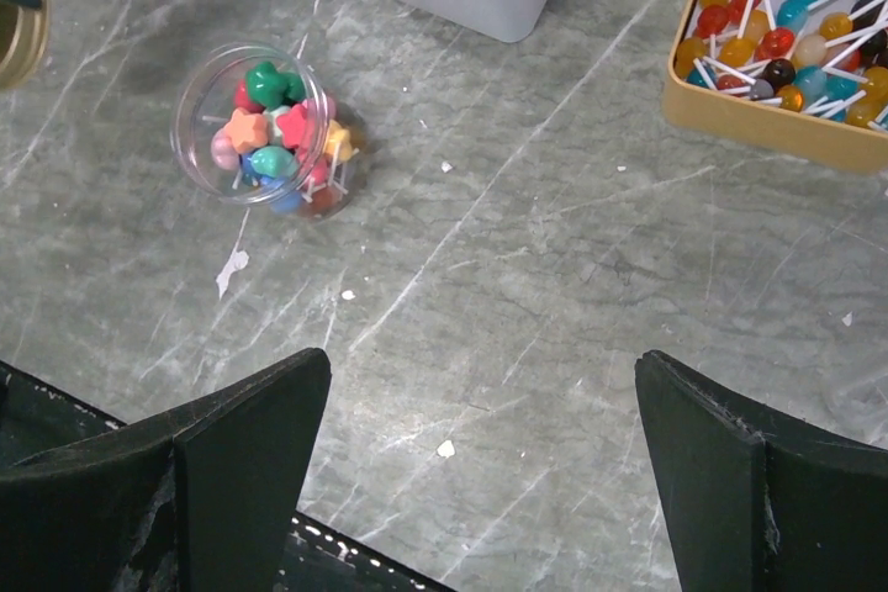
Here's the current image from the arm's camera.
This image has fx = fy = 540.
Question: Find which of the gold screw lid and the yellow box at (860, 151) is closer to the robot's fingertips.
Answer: the yellow box

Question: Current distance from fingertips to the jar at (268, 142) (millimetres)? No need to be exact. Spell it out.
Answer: two hundred fourteen millimetres

